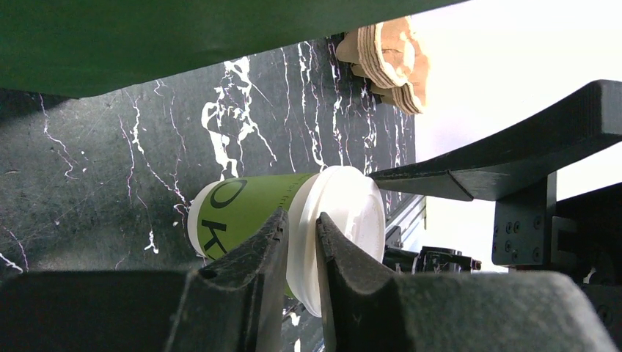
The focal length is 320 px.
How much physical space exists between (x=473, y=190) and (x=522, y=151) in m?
0.051

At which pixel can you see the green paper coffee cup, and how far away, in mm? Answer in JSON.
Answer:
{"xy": [238, 209], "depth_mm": 192}

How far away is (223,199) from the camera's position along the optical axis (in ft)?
0.669

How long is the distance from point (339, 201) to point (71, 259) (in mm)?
145

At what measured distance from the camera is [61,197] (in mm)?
161

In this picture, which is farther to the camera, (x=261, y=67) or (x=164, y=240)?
(x=261, y=67)

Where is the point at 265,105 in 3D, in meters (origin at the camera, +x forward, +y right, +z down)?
(0.285, -0.035, -0.066)

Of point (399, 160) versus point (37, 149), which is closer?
point (37, 149)

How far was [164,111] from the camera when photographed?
0.205 meters

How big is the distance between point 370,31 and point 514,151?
247 mm

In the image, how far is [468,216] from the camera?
717mm

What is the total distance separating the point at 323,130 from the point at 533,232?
25.0cm

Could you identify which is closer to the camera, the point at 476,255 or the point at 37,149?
the point at 37,149

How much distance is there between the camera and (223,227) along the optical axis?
19.7cm

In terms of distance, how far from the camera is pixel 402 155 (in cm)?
61.3

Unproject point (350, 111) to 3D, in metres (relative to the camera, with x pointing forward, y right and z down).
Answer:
(0.423, 0.060, -0.090)

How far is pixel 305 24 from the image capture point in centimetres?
8.5

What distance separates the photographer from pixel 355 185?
0.580 feet
